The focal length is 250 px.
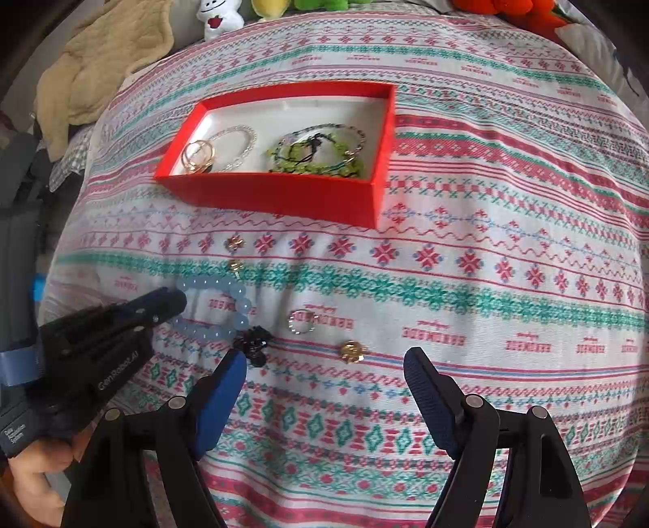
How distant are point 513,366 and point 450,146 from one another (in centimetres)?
17.3

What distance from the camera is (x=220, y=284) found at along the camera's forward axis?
0.181m

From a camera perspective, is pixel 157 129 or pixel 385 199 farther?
pixel 157 129

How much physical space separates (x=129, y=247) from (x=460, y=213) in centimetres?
30.7

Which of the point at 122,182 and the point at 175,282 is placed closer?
the point at 175,282

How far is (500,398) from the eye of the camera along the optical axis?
4.82 inches

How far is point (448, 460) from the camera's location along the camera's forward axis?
0.114 metres

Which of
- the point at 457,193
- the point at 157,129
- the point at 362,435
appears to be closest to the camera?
the point at 362,435

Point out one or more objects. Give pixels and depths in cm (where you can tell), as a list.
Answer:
- red box (275, 199): 16.3 cm
- beige cloth (105, 61)
- green bead bracelet (315, 160)
- silver ring (301, 321)

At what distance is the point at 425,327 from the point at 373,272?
48 millimetres

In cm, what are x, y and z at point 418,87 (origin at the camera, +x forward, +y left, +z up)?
(19.3, -10.0, 21.2)

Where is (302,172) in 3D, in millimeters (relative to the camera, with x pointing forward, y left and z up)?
(142, 14, 69)

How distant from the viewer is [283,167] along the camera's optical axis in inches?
5.95

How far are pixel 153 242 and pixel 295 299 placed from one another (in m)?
0.167

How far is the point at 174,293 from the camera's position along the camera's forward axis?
17.4 centimetres

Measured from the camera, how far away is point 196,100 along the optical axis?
0.781ft

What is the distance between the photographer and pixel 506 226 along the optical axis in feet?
0.469

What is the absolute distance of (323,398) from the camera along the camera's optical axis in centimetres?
14.3
